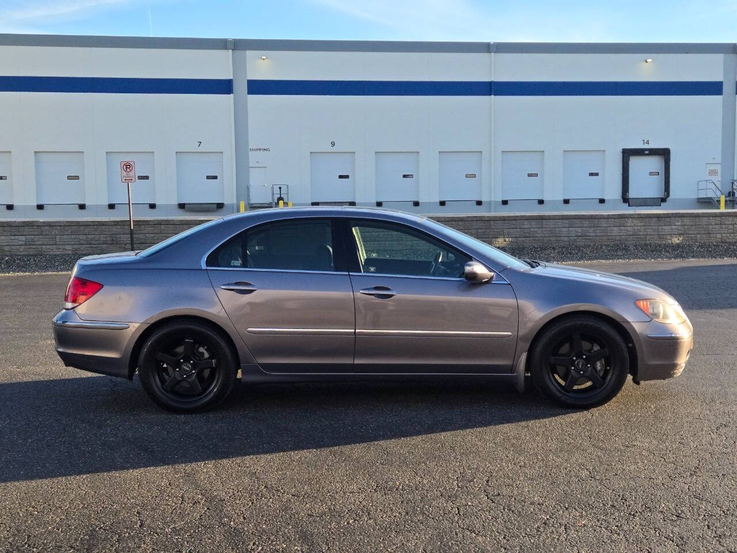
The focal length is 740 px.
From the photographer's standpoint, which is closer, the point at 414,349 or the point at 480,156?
the point at 414,349

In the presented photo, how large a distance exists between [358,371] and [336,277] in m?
0.70

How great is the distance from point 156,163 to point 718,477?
27.9m

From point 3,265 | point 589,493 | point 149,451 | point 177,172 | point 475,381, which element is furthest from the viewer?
point 177,172

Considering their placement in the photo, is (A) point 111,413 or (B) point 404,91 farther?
(B) point 404,91

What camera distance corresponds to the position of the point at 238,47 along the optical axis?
29.7 meters

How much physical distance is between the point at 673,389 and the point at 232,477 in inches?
145

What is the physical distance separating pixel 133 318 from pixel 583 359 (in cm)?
324

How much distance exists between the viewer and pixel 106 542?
11.1ft

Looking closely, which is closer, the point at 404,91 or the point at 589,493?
the point at 589,493

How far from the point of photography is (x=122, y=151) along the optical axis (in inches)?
1153

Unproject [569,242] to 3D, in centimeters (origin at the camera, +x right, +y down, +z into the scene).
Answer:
(495, -84, 1834)

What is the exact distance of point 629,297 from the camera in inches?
213

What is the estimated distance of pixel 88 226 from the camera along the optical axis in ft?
56.5

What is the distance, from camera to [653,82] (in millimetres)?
31750

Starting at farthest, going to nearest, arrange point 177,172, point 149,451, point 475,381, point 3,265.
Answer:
point 177,172
point 3,265
point 475,381
point 149,451

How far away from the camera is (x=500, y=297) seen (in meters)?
5.31

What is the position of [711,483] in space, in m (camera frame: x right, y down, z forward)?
(1.86, 1.12, 4.02)

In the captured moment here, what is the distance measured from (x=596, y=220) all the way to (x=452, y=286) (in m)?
14.1

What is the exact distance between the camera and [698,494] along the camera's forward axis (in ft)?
12.7

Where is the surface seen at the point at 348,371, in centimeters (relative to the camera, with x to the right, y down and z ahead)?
(-15, 69, 538)

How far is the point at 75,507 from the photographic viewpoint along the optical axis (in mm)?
3760

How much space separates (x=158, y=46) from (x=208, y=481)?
28.3 m
